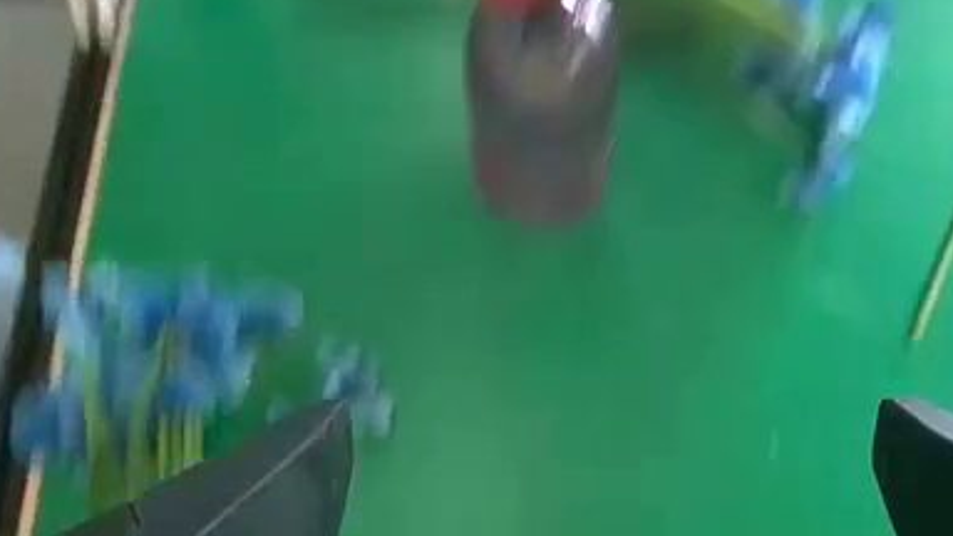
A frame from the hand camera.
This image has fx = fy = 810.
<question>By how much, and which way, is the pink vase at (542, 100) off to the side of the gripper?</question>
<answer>0.6 in left</answer>
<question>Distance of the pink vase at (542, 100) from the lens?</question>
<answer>~11.9 in</answer>
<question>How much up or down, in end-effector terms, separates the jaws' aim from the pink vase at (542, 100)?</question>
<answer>0.8 in up</answer>
